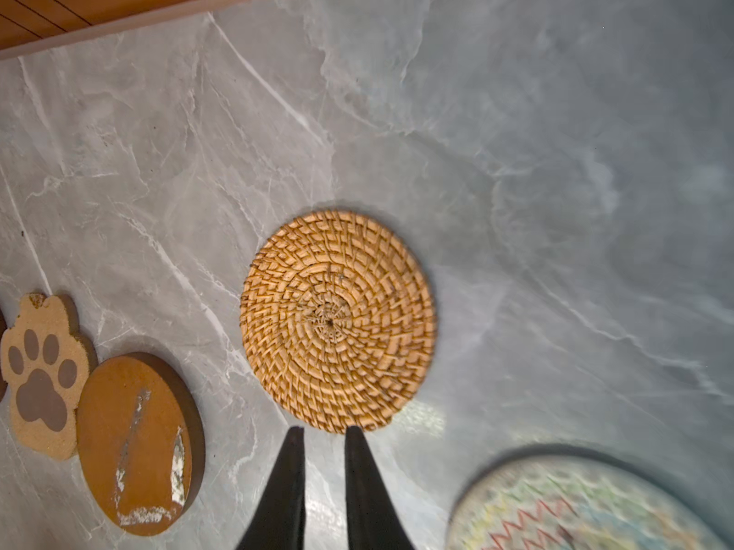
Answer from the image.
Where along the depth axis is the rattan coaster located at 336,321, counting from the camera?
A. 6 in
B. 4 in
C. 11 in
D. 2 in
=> A
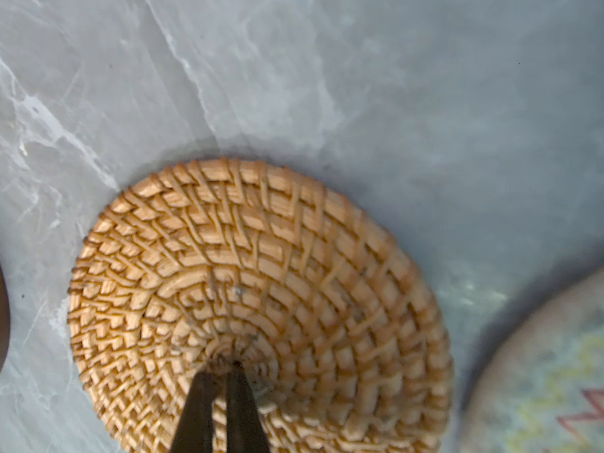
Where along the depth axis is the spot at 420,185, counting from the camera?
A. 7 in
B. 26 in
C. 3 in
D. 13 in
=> C
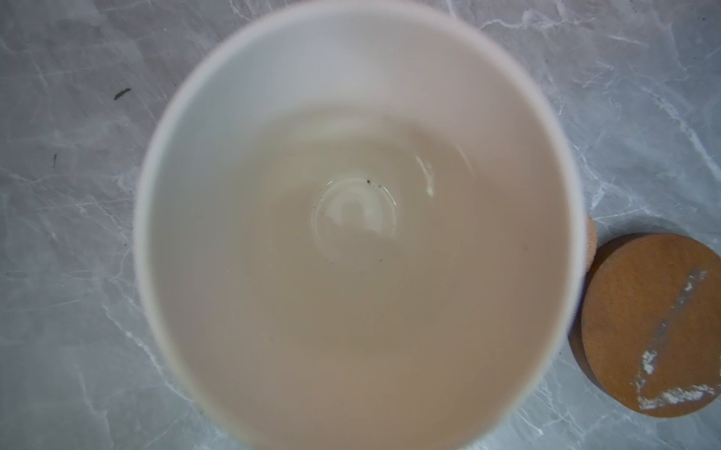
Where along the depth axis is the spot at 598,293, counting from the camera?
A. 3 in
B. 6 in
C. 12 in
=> B
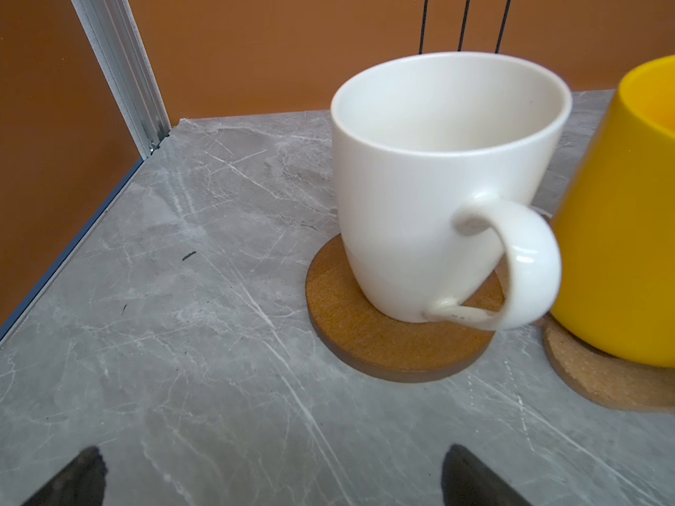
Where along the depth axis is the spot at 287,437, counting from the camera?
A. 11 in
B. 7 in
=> B
